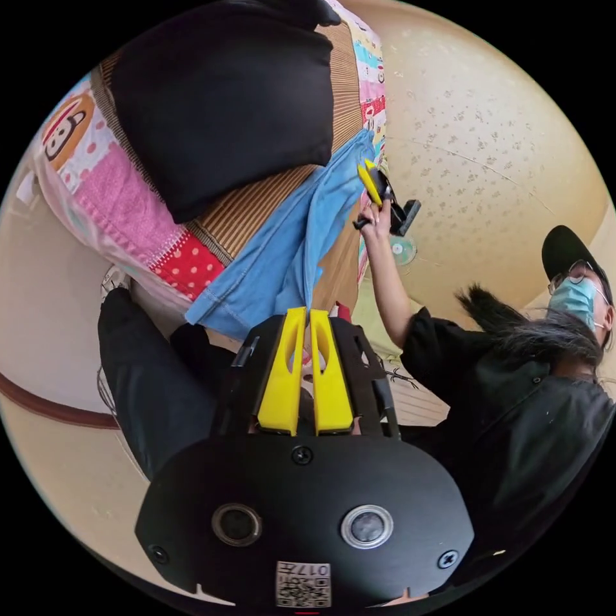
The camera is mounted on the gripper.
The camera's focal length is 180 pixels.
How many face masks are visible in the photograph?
One face mask is visible.
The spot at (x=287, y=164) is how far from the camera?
about 0.210 m
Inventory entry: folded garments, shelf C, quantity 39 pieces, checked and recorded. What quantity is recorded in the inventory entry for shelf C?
39 pieces
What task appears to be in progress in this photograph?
A blue piece of fabric appears to be handled or arranged with hand-held grippers.
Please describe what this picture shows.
A wide-angle view shows a black gripper with yellow jaws in front of blue and black fabric lying on a striped surface, with a masked person in a dark cap at the right.
